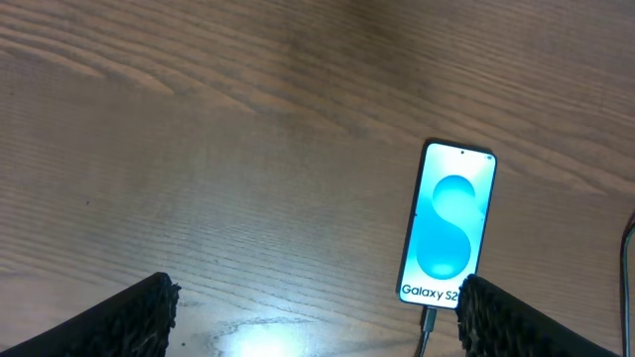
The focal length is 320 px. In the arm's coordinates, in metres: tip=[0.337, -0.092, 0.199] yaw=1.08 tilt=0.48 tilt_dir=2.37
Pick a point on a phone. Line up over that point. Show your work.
Phone: at (457, 165)
Where the gripper would land: (286, 215)
Error right in the picture ≈ 0.161 m
Error up in the picture ≈ 0.050 m
Picture right, in the arm's axes = (cos(yaw), sin(yaw)) = (cos(1.08), sin(1.08)) = (0.471, 0.882)
Picture up, in the arm's axes = (-sin(yaw), cos(yaw)) = (-0.882, 0.471)
Move = error right * picture right + error up * picture up = 0.161 * (0.471, 0.882) + 0.050 * (-0.882, 0.471) = (0.032, 0.166) m
Target = tip + move = (0.337, -0.092) + (0.032, 0.166) = (0.369, 0.074) m
Distance to move = sqrt(0.032^2 + 0.166^2) = 0.169 m
Lined up before moving (within 0.02 m)? 0.169 >= 0.02, so no
